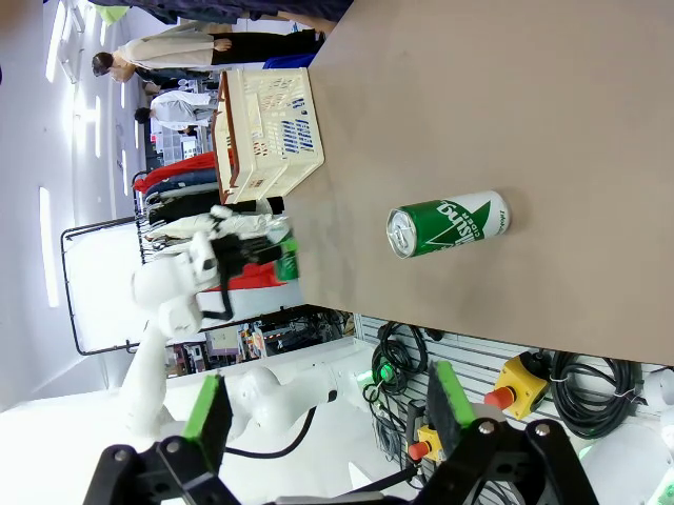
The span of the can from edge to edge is 5 cm.
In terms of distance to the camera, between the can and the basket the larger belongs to the basket.
